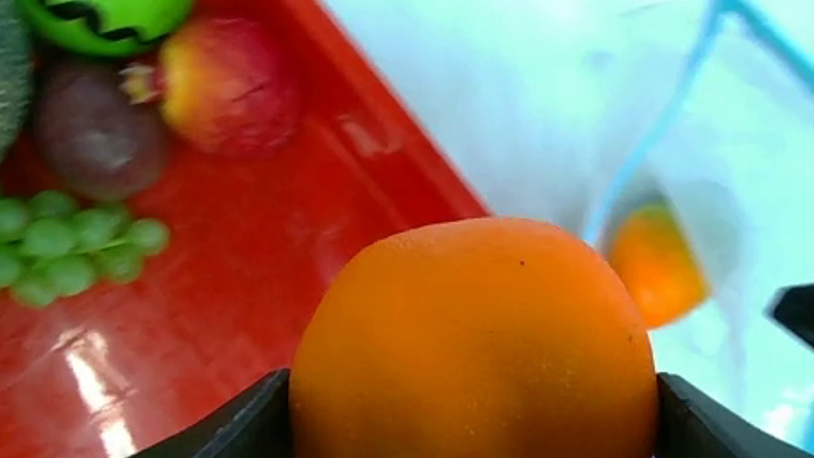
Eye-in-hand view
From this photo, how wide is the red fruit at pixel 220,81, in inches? 2.4 inches
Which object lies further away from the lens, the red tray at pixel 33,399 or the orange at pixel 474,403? The red tray
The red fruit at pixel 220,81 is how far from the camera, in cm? 30.1 centimetres
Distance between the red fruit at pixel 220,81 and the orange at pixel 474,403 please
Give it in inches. 9.7 inches
